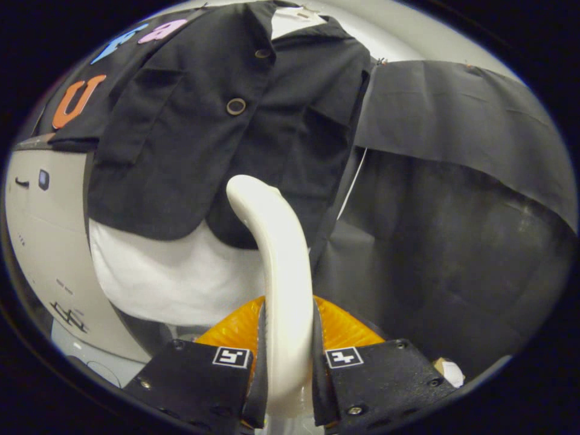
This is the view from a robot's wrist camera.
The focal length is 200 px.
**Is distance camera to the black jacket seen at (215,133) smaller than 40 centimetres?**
yes

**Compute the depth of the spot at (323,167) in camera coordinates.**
about 29.7 centimetres

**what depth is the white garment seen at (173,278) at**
about 19.2 centimetres

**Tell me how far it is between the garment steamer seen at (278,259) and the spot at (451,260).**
about 67.0 centimetres

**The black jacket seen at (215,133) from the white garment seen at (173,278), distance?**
about 20.4 centimetres

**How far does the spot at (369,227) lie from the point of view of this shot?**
about 83.8 centimetres

